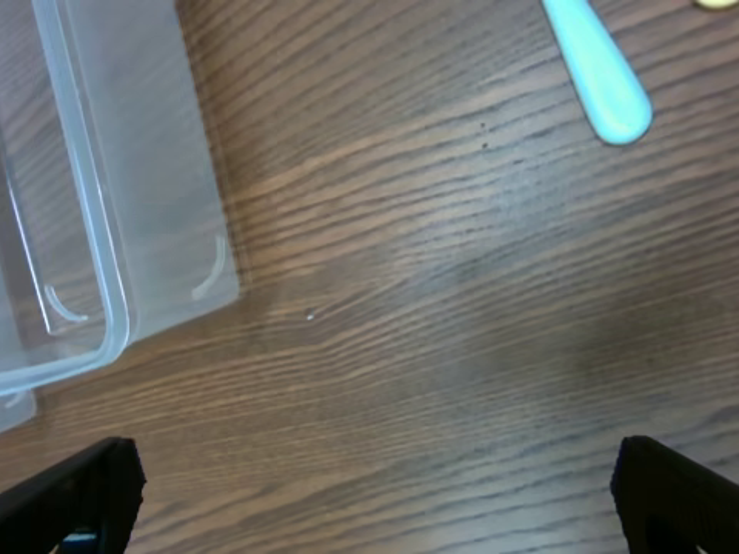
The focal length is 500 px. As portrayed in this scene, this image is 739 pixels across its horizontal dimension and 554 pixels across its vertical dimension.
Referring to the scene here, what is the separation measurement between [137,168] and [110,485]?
252mm

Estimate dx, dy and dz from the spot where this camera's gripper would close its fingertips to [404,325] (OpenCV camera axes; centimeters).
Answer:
(1.7, -1.0, 15.4)

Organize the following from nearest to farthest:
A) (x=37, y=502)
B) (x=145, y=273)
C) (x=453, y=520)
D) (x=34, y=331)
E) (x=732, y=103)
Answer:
(x=37, y=502)
(x=732, y=103)
(x=453, y=520)
(x=145, y=273)
(x=34, y=331)

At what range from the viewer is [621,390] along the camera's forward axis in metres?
0.218

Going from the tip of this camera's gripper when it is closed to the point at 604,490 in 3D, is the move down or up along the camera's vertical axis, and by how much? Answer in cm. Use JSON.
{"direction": "down", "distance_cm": 6.2}

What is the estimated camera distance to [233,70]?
26.7 centimetres

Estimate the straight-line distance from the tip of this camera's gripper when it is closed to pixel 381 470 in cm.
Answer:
18.0

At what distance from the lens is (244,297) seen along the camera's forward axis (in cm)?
28.1

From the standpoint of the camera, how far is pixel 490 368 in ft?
0.777

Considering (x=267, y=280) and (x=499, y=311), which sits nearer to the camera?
(x=499, y=311)

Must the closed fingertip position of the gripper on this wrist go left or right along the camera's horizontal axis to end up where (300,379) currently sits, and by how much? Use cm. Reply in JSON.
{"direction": "left", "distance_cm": 3.8}

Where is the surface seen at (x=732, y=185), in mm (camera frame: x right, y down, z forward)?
(144, -36, 196)

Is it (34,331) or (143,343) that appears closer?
(143,343)

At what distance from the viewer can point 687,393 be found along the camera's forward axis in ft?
0.685

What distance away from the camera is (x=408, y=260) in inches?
9.65

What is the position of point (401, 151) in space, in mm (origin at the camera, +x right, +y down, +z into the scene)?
(15, -60, 240)

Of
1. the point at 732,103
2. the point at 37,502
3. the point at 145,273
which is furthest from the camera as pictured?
the point at 145,273

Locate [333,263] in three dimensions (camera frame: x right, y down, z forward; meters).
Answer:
(-0.019, -0.007, 0.259)

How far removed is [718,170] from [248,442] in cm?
26.8

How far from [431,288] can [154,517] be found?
241 millimetres

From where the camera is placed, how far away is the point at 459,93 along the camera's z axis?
22.8cm

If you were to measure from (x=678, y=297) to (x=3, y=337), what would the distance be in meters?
0.418

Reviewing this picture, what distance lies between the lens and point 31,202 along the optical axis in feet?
1.083

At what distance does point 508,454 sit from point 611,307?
0.278ft

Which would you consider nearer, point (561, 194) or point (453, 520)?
point (561, 194)

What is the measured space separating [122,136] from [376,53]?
16.4 centimetres

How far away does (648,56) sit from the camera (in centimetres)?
20.1
